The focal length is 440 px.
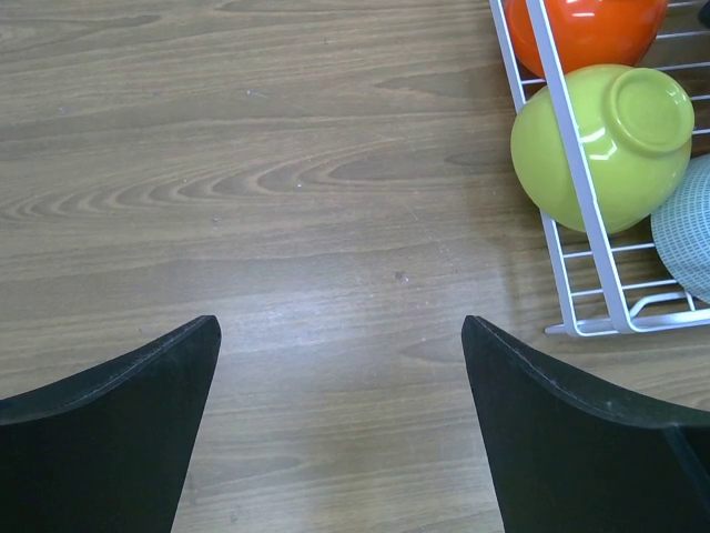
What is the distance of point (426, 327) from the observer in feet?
1.068

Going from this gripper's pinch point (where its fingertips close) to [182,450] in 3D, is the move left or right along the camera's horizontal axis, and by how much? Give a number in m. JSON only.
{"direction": "left", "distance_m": 0.043}

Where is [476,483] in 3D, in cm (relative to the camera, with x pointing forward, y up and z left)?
(30.4, -14.9, -8.4)

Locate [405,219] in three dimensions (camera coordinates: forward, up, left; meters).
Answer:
(0.342, 0.041, -0.037)

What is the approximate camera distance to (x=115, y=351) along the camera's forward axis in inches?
12.59

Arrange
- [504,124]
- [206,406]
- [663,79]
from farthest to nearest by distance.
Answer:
[504,124], [206,406], [663,79]

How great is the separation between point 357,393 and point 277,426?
6.2 centimetres

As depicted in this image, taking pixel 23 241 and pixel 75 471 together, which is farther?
pixel 23 241

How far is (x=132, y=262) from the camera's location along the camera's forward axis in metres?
0.333

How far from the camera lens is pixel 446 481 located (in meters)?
0.304

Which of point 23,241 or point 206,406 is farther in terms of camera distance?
point 23,241

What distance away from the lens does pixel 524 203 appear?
1.133 feet

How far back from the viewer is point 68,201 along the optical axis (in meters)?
0.342

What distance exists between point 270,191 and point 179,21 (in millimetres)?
180

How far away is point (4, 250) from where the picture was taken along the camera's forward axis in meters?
0.334

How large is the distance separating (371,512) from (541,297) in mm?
200

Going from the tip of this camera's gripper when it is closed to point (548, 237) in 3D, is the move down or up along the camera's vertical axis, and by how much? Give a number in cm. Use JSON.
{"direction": "up", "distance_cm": 4.2}

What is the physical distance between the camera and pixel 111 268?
0.332 m

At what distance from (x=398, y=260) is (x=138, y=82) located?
0.873 feet

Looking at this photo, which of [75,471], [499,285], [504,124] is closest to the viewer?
[75,471]

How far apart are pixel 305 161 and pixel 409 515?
275mm

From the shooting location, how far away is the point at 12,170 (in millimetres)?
347

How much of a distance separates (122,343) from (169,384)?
24.5 centimetres

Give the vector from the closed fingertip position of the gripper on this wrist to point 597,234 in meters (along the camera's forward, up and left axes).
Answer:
(0.082, 0.038, -0.135)

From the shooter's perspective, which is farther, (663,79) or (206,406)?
(206,406)

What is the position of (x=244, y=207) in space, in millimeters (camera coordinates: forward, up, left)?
(343, 51, 89)

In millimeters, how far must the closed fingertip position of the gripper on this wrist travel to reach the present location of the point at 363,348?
177
